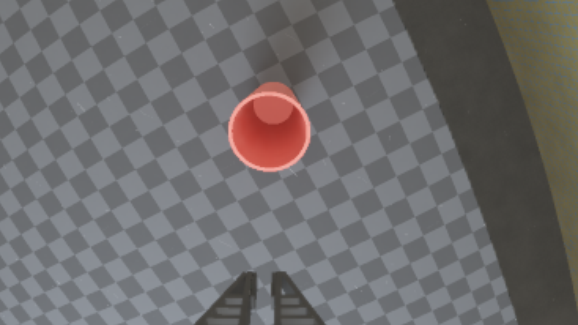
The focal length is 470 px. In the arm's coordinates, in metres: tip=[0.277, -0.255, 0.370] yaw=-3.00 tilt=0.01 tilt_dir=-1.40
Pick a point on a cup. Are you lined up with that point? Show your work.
Cup: at (270, 128)
Going straight down, the gripper lands at: (279, 99)
Error right in the image ≈ -0.010 m
Error up in the image ≈ -0.027 m
Image right, in the arm's axes = (cos(yaw), sin(yaw)) = (cos(-3.00), sin(-3.00)) = (-0.990, -0.141)
Image up, in the arm's axes = (-sin(yaw), cos(yaw)) = (0.141, -0.990)
Move = error right × image right + error up × image up = -0.010 × (-0.990, -0.141) + (-0.027) × (0.141, -0.990) = (0.006, 0.028) m
Goal = tip + move = (0.277, -0.255) + (0.006, 0.028) = (0.283, -0.227) m
Length of the move = √(0.006² + 0.028²) = 0.029 m
Lined up (within 0.02 m)? 0.029 ≥ 0.02, so no
